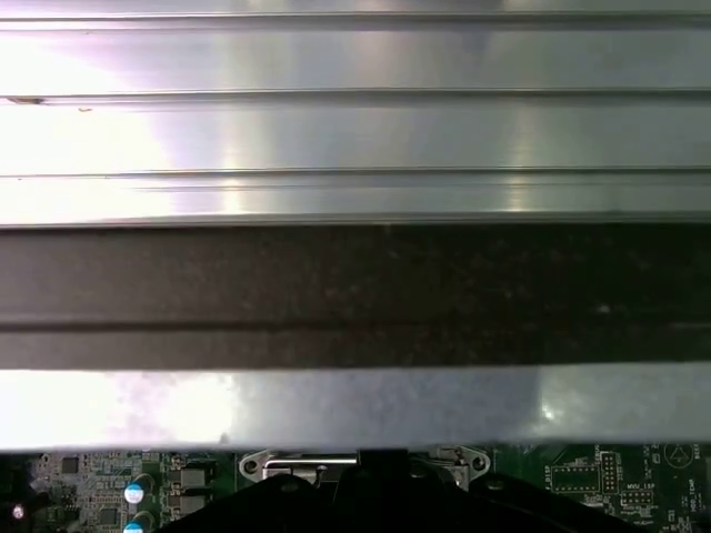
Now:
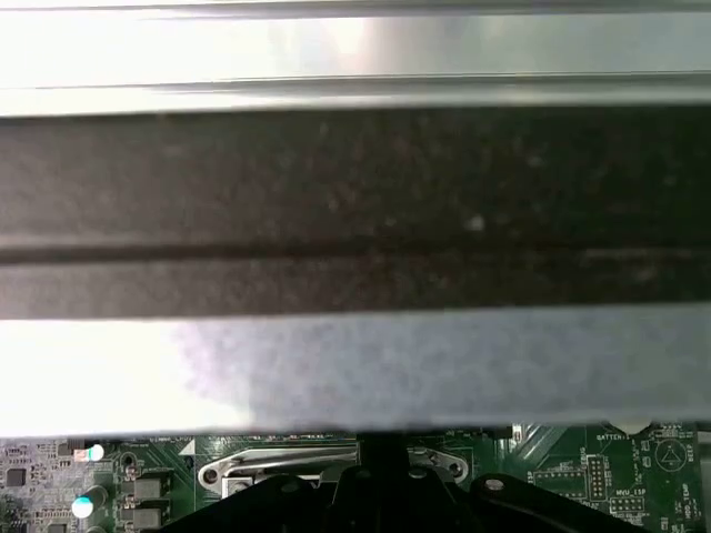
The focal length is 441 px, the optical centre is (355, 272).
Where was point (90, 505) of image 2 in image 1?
[141, 492]
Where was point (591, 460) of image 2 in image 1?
[604, 456]
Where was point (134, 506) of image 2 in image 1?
[180, 493]
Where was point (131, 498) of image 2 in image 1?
[177, 485]
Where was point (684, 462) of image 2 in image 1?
[691, 459]
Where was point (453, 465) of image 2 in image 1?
[476, 460]
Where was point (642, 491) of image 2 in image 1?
[651, 485]
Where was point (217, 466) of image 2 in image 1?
[256, 458]
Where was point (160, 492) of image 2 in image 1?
[205, 481]
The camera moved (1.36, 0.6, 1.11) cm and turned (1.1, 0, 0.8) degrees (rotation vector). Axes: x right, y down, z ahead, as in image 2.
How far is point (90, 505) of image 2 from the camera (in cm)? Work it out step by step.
Match in image 1: (141, 492)
Lens distortion: small
Corrected for the turn = (141, 492) rotated by (-1.1, 0, -0.8) degrees = (142, 506)
Parallax in x = 142 - 90 = 52 px
Pixels from centre = 142 - 355 = -213 px
Depth = (focal length * move right - pixels from centre * move ahead) / parallax = (441 * 1.36 - (-213) * 1.11) / 52 = (599.76 - (-236.43)) / 52 = 836.19 / 52 = 16.1 cm
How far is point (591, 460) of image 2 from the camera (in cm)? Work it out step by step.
Match in image 1: (604, 456)
Lens distortion: small
Corrected for the turn = (604, 456) rotated by (-1.1, 0, -0.8) degrees = (609, 462)
Parallax in x = 609 - 591 = 18 px
Pixels from centre = 609 - 355 = 254 px
Depth = (focal length * move right - pixels from centre * move ahead) / parallax = (441 * 1.36 - 254 * 1.11) / 18 = (599.76 - 281.94) / 18 = 317.82 / 18 = 17.7 cm
